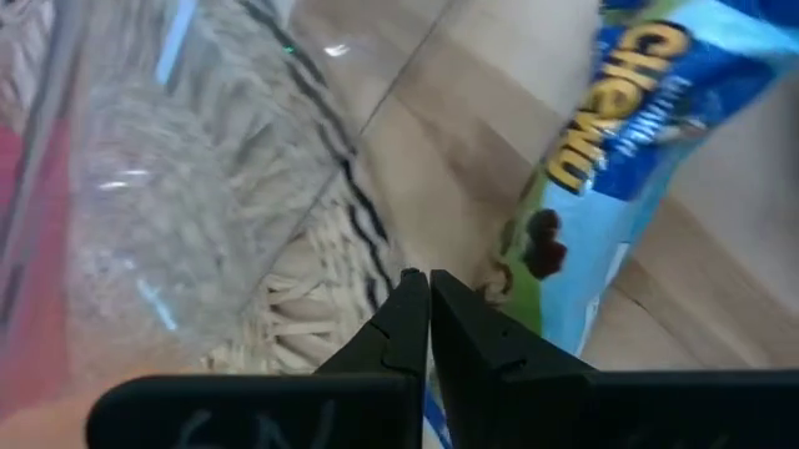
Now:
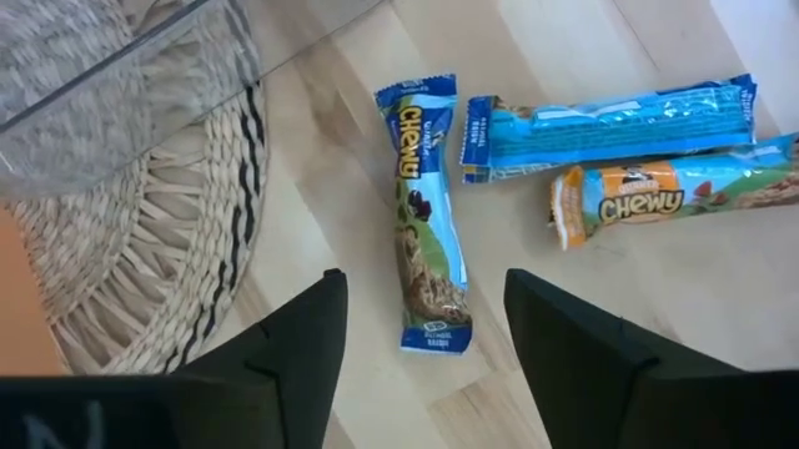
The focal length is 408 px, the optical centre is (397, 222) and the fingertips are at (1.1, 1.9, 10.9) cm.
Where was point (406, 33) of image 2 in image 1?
out of view
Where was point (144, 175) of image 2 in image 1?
[267, 314]
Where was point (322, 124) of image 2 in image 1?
[468, 178]
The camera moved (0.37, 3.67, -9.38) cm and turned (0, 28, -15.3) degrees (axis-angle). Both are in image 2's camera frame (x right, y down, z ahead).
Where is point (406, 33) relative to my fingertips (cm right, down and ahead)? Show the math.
Same point in image 1: out of view, so can't triangulate
Estimated depth ~ 20.1 cm
Right of the camera = (x - centre x) * depth / focal length = (406 - 397) * 20.1 / 408 = 0.4 cm
Down from the camera = (y - centre y) * depth / focal length = (33 - 222) * 20.1 / 408 = -9.3 cm
Offset = (right, down, depth) - fingertips = (0.4, -9.3, 20.1) - (1.1, 1.9, 10.9) = (-0.7, -11.2, 9.2) cm
Between the fingers? no
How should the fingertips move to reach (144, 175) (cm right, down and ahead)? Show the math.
Same point in image 1: (267, 314)
Lens distortion: small
With the camera's turn undone = (267, 314) rotated by (0, -28, 15.3) degrees = (-51, 263)
Shift in x = -51 - 144 = -195 px
Pixels from centre = -51 - 397 = -448 px
Depth = (focal length * move right - pixels from centre * move ahead) / shift = (408 * 0.37 - (-448) * (-9.38)) / (-195) = (150.96 - 4202.24) / (-195) = -4051.28 / (-195) = 20.8 cm
Right of the camera = (x - centre x) * depth / focal length = (144 - 397) * 20.8 / 408 = -12.9 cm
Down from the camera = (y - centre y) * depth / focal length = (175 - 222) * 20.8 / 408 = -2.4 cm
Offset = (right, down, depth) - fingertips = (-12.9, -2.4, 20.8) - (1.1, 1.9, 10.9) = (-14.0, -4.3, 9.9) cm
Between the fingers? no
